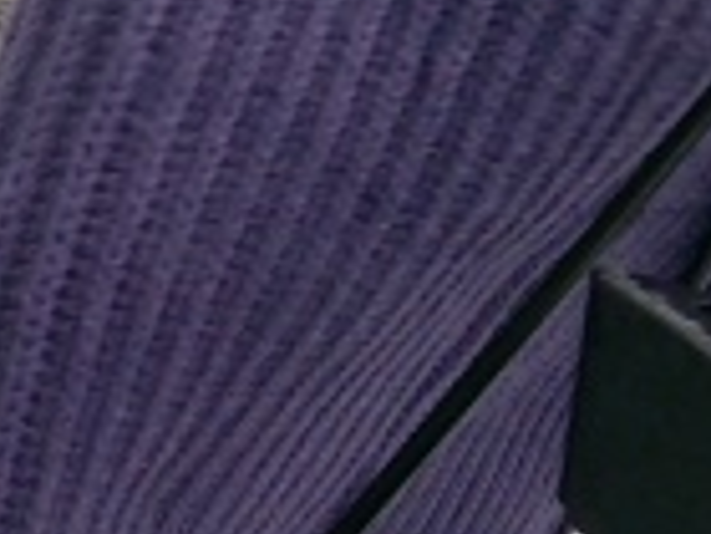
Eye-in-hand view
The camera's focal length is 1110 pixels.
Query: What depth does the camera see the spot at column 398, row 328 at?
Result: 0.151 metres from the camera.
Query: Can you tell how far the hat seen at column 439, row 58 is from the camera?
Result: 0.138 metres, roughly.
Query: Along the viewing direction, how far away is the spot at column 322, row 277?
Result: About 0.139 metres from the camera.
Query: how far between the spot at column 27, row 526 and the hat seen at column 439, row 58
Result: Roughly 0.074 metres in a straight line.
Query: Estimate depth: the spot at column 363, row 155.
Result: Around 0.136 metres.
